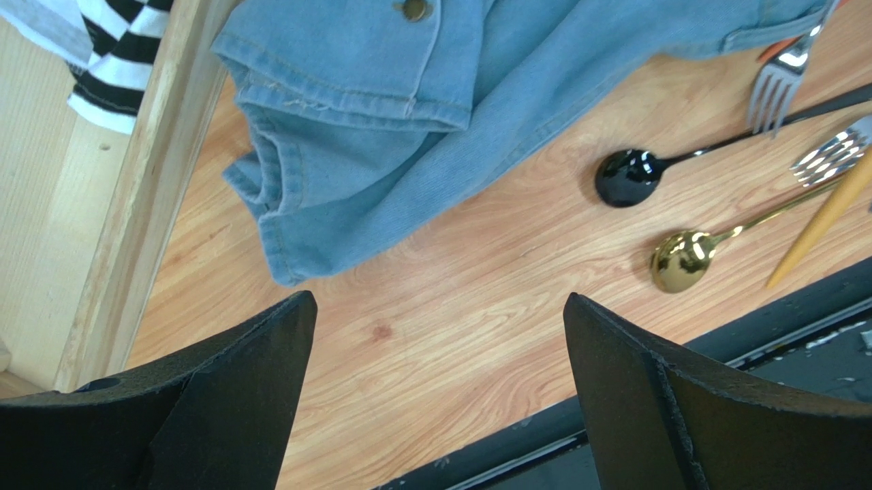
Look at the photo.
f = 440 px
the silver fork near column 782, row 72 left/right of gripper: Right
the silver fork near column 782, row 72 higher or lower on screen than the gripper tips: Higher
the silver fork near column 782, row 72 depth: 29.2 cm
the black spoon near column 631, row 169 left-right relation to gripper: Right
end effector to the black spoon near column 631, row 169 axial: 14.9 cm
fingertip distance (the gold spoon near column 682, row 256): 22.0 cm
